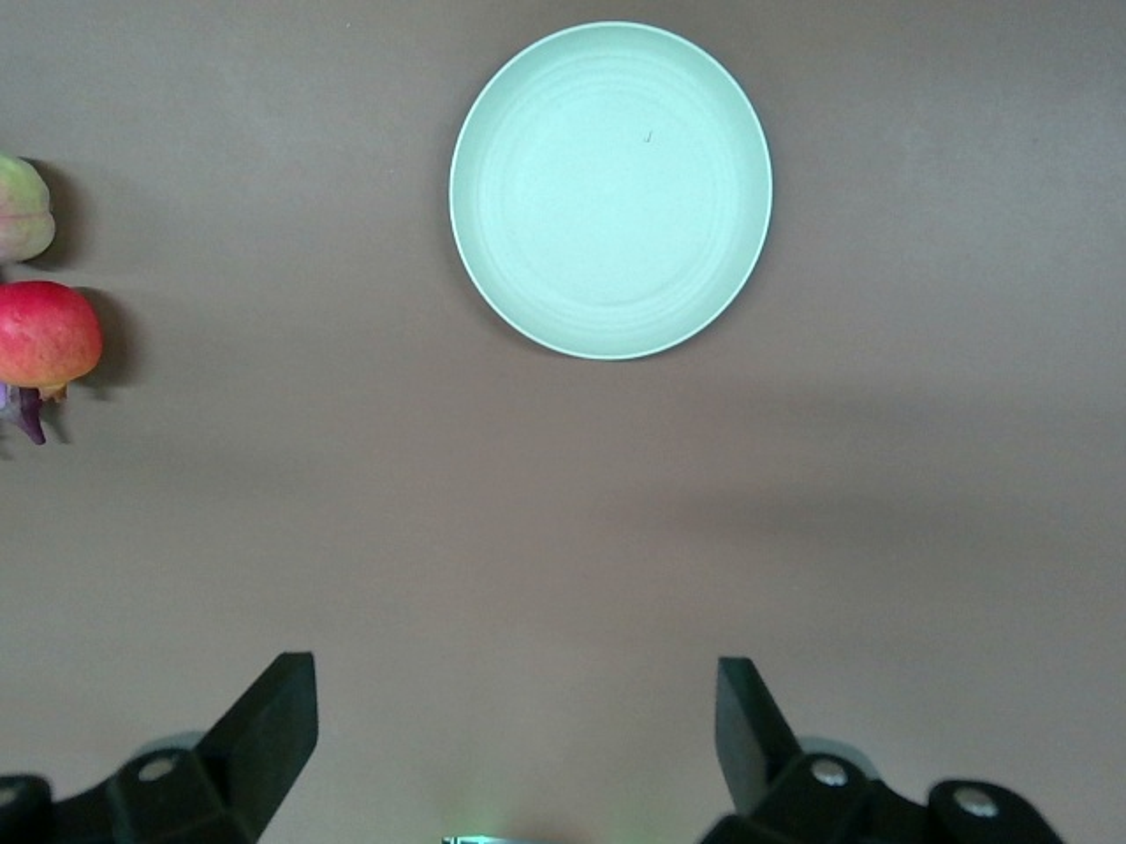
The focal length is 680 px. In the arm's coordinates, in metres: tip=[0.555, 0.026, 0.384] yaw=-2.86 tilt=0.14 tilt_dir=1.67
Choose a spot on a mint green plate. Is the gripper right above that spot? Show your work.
Mint green plate: at (611, 171)
Spot straight below the gripper: (561, 380)
Offset right in the image ≈ 0.038 m
Offset up in the image ≈ 0.154 m
Image right, in the arm's axes = (cos(yaw), sin(yaw)) = (cos(-2.86), sin(-2.86)) = (-0.961, -0.278)
Image up, in the arm's axes = (-sin(yaw), cos(yaw)) = (0.278, -0.961)
Move = offset right × image right + offset up × image up = 0.038 × (-0.961, -0.278) + 0.154 × (0.278, -0.961) = (0.006, -0.159) m
Goal = tip + move = (0.555, 0.026) + (0.006, -0.159) = (0.561, -0.133) m
Distance to move = √(0.006² + (-0.159)²) = 0.159 m
Lined up (within 0.02 m)? 0.159 ≥ 0.02, so no
